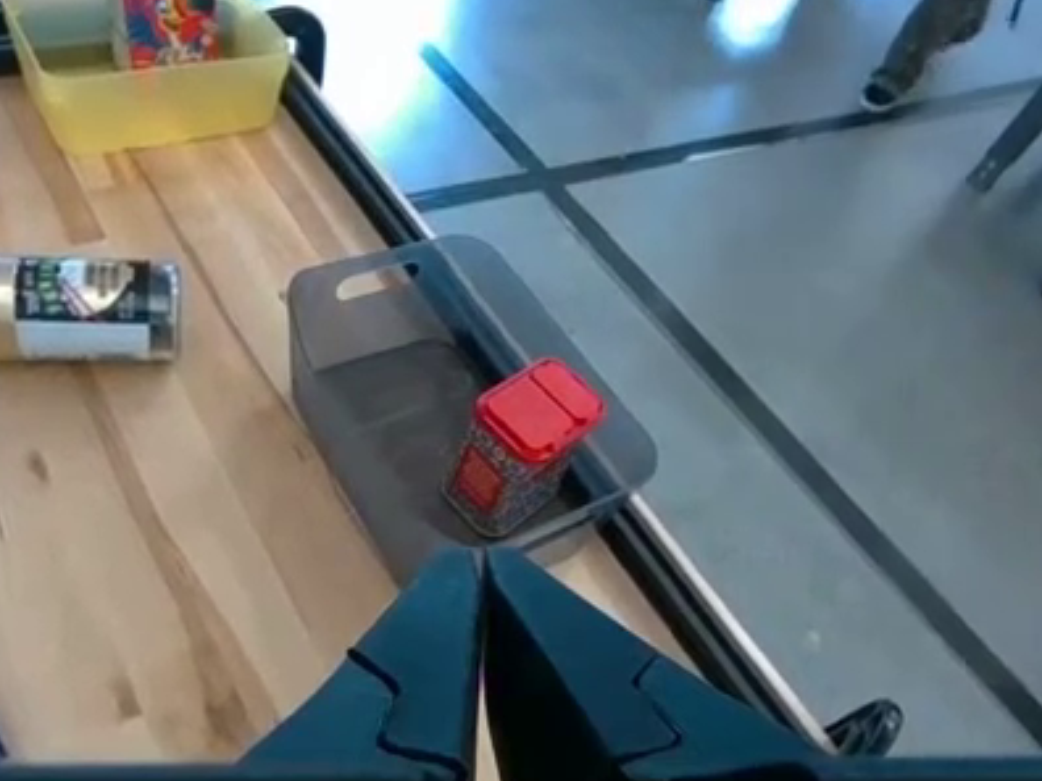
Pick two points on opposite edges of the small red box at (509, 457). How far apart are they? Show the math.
Actual size: about 10.0 cm
Opposite edges: (470, 521), (566, 367)
Size in pixels = sqrt((566 - 470)^2 + (521 - 367)^2) = 181 px
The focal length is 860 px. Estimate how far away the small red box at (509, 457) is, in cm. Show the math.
Depth = focal length * actual size / size in pixels = 860 * 10.0 / 181 = 47.5 cm
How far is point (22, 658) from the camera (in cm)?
40.5
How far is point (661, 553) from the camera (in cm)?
49.5
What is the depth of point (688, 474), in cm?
170.6
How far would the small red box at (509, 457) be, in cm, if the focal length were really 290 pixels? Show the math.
Depth = focal length * actual size / size in pixels = 290 * 10.0 / 181 = 16.0 cm
